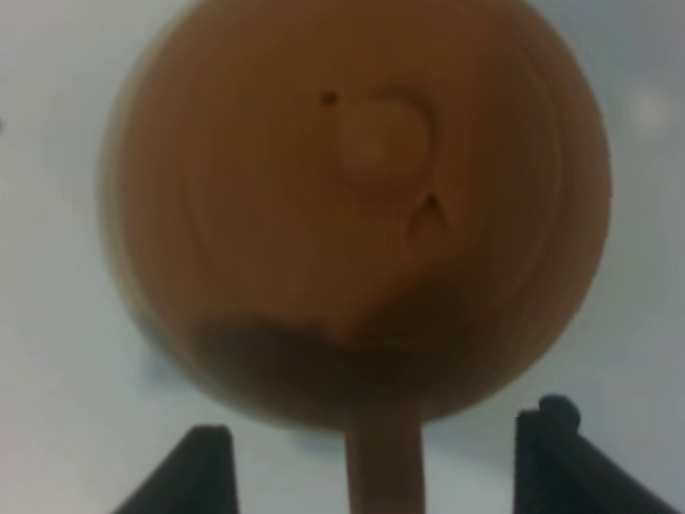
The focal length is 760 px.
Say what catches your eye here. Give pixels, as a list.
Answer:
- lidded teapot (358, 183)

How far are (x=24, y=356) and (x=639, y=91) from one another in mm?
181

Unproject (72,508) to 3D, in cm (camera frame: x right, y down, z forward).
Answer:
(-7.3, 6.8, 20.6)

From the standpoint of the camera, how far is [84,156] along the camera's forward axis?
7.90 inches

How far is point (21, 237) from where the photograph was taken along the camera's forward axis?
0.204 m

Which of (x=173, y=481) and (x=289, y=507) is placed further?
(x=289, y=507)

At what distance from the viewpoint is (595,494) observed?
0.090m

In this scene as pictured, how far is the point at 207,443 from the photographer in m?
0.109

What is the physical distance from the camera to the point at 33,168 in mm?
201

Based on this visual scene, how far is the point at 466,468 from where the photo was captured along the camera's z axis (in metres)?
0.214

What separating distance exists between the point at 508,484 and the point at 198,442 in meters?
0.130

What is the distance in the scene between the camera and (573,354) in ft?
0.711

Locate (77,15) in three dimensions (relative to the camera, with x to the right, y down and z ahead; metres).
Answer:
(-0.068, -0.062, 0.197)

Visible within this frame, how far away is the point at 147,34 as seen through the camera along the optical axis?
196mm

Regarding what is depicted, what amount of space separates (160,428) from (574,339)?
11.9 centimetres

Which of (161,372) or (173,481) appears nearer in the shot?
(173,481)

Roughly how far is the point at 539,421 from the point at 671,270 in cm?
12.5
